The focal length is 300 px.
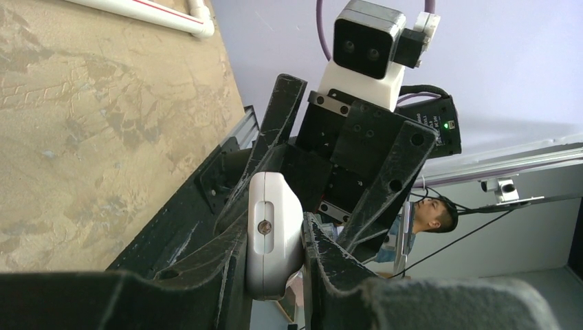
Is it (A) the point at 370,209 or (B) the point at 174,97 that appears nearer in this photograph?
(A) the point at 370,209

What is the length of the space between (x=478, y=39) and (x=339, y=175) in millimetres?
674

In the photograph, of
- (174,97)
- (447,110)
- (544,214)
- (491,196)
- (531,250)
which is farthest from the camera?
(531,250)

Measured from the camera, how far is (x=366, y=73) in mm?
215

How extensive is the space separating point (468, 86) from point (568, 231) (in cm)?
271.5

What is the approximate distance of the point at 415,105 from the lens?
26.9 cm

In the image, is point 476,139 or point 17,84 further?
point 476,139

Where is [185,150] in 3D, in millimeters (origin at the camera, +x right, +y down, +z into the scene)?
(-161, -25, 431)

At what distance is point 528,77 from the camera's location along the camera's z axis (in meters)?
0.711

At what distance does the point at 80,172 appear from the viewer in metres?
0.253

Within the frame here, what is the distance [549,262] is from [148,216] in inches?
138.85

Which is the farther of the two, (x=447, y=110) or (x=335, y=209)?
(x=447, y=110)

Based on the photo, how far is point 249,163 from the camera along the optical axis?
0.651 ft

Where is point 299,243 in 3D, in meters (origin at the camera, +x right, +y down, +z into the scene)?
(0.001, 0.030, 0.118)

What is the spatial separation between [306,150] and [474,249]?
10.024 feet

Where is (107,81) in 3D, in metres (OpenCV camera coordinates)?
(-0.195, -0.089, 0.303)

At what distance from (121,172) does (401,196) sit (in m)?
0.271

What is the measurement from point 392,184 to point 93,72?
0.976 feet

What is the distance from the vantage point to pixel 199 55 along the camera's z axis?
535 millimetres

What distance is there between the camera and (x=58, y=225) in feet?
0.743

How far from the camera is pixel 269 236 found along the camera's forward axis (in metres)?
0.113

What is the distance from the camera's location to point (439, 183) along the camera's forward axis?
2.611ft

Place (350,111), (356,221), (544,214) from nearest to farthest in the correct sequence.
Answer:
(356,221) < (350,111) < (544,214)
